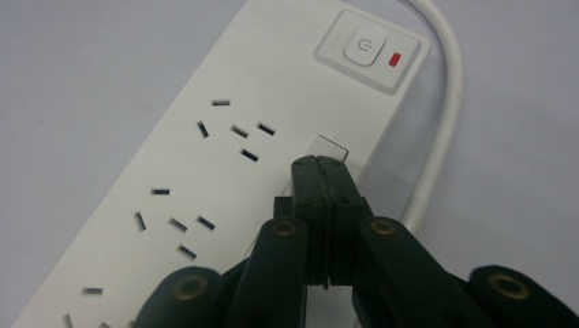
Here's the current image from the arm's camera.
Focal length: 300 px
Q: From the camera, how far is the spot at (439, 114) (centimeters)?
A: Approx. 14.2 centimetres.
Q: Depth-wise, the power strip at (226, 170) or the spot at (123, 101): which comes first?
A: The power strip at (226, 170).
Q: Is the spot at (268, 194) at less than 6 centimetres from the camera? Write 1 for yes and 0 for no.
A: 0
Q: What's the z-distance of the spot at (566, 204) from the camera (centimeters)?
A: Approx. 12.6 centimetres.
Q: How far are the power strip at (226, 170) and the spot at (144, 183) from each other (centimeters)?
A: Approx. 3.4 centimetres.
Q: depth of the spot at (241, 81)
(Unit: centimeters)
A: Approx. 12.7 centimetres.
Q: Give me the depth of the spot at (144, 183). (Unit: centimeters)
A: Approx. 11.9 centimetres.
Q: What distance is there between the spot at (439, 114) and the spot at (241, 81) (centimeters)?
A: Approx. 9.4 centimetres.
